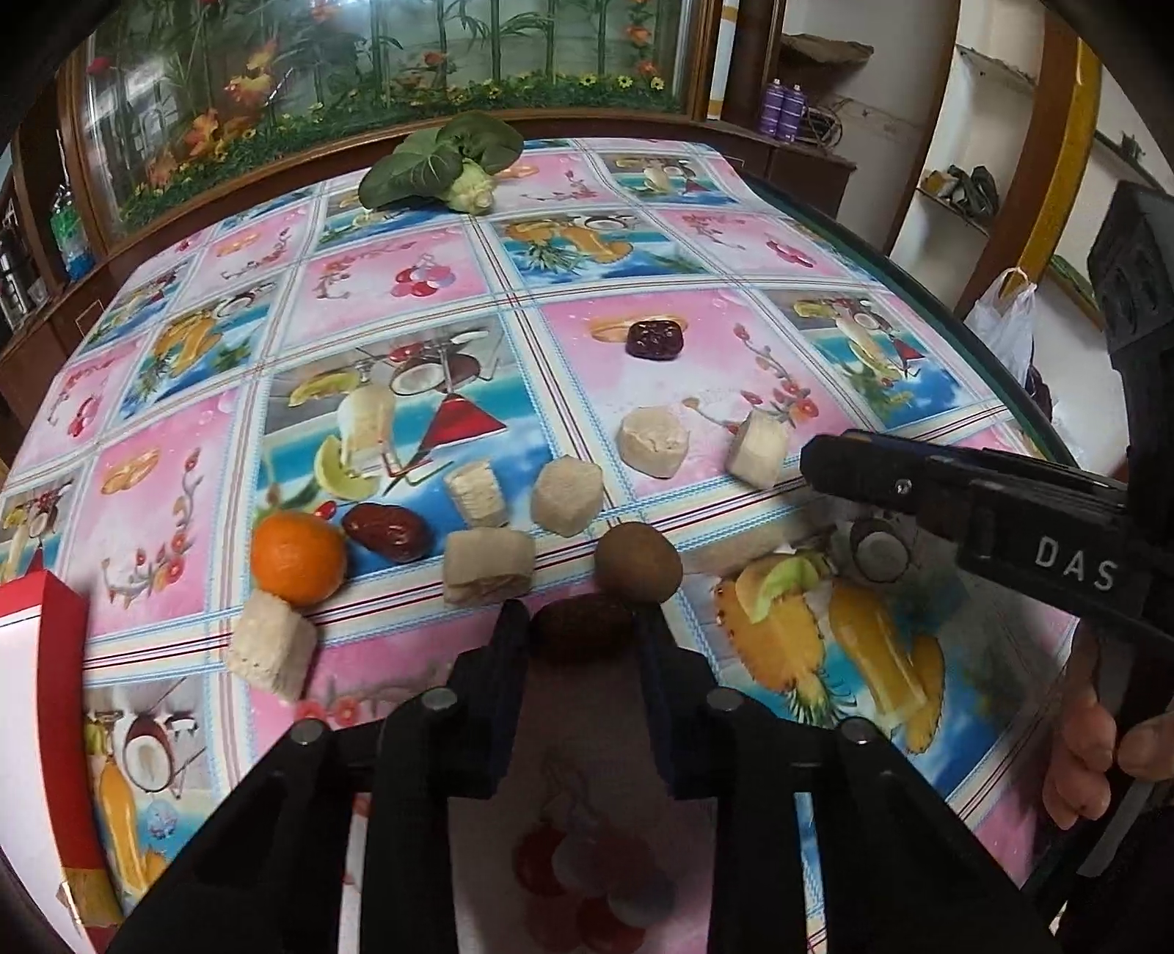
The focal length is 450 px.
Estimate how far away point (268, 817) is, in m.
0.05
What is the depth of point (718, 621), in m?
0.13
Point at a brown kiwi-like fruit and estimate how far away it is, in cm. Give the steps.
Location: (637, 564)
Edge pixels: (595, 559), (682, 565)
Span in the image = √((682 - 595)² + (565 - 559)²) = 87 px
Real span ≈ 2.5 cm
Distance from the camera = focal length · real span / span in the image = 450 · 2.5 / 87 = 12.9 cm
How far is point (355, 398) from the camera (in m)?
0.18
